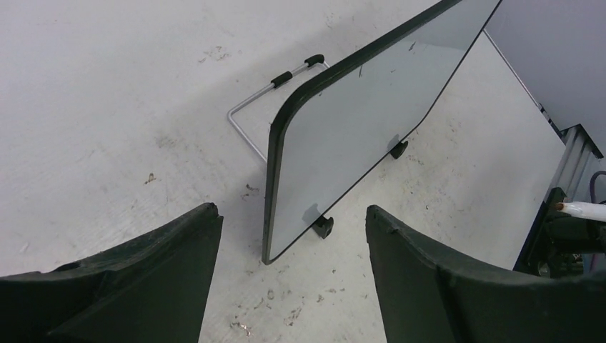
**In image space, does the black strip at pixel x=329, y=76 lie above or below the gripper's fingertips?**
Above

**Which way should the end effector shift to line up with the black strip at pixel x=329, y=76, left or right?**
Right

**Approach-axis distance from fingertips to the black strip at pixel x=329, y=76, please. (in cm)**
Approx. 3.4 cm

